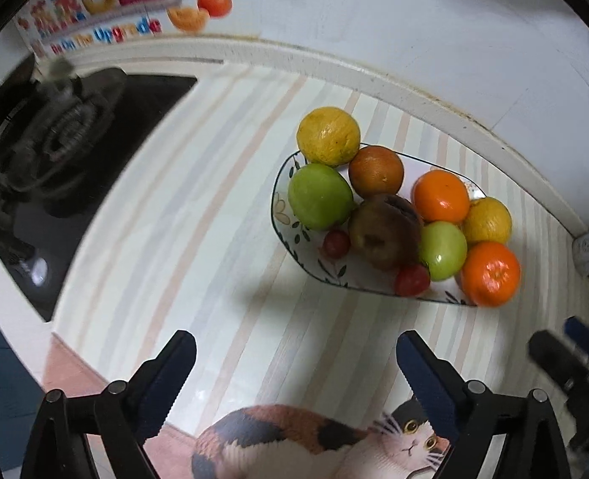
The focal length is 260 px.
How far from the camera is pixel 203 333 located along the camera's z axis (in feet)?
0.71

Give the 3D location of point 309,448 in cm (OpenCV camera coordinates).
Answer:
(1.4, 19.5, 18.5)

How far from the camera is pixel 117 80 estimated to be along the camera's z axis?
263mm

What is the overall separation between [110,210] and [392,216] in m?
0.30

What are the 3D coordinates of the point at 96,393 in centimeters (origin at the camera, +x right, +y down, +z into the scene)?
(-21.8, 16.1, 18.2)

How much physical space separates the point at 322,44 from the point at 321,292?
0.33m

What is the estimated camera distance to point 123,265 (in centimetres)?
23.2

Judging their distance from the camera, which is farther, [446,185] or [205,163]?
[205,163]

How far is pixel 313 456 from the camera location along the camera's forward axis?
0.18 m

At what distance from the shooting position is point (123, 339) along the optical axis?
207 millimetres

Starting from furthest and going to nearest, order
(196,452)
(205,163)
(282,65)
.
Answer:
1. (282,65)
2. (205,163)
3. (196,452)

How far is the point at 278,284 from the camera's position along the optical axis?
237 mm

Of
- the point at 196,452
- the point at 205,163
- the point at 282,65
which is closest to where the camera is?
the point at 196,452

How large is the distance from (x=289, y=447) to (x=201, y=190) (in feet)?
0.90

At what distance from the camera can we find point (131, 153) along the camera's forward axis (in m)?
0.28

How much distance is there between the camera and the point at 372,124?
313 millimetres

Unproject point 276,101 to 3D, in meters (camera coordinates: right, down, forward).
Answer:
(-0.024, -0.188, 0.316)

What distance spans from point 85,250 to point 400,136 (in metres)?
0.42

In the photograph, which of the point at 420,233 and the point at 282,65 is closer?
the point at 420,233

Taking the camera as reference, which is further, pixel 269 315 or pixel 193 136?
pixel 193 136

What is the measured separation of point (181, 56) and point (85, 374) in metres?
0.51

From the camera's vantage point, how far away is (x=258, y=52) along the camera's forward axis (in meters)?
0.32

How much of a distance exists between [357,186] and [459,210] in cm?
10.7
